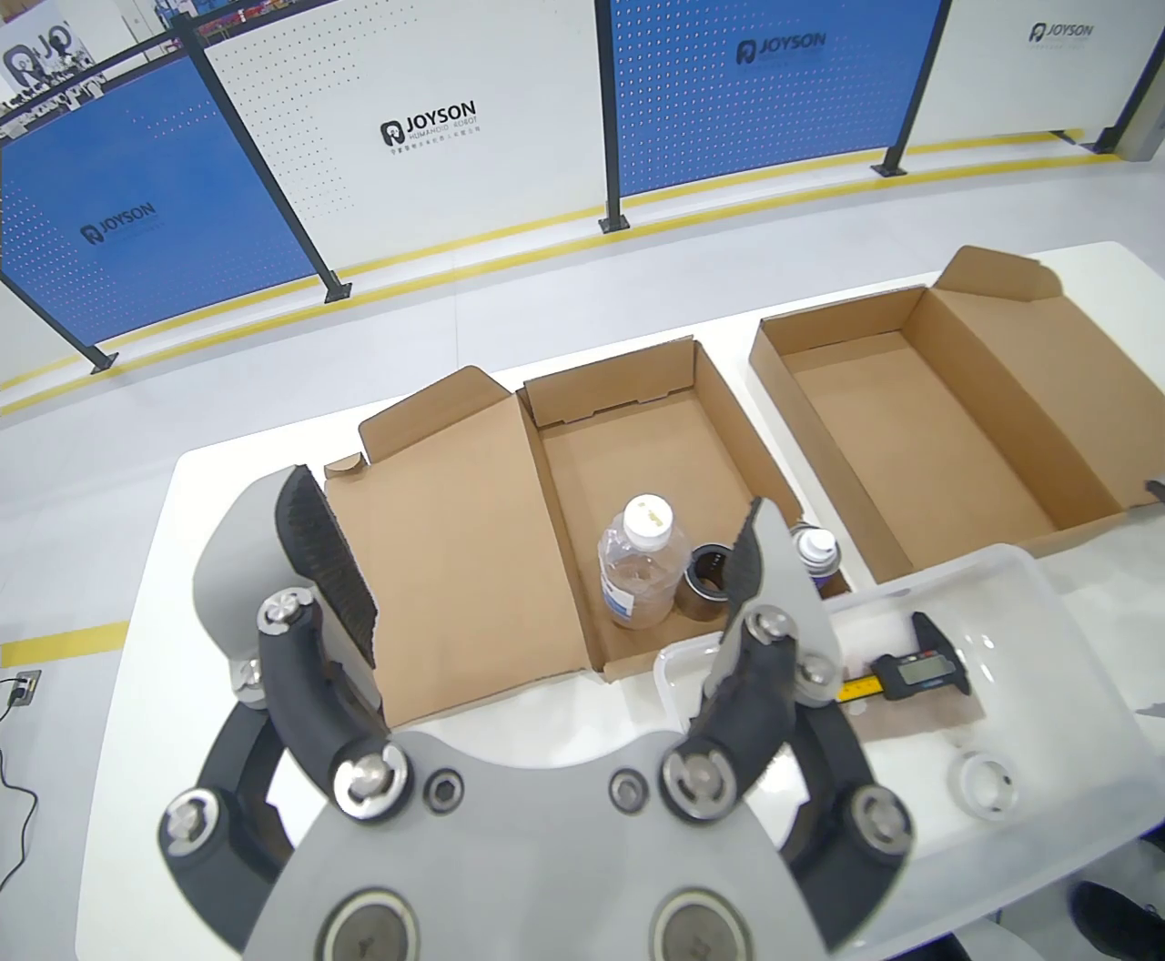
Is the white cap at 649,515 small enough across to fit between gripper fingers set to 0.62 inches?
no

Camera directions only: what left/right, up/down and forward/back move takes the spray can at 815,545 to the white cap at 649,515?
left 5.2 inches, up 1.0 inches and back 1.6 inches

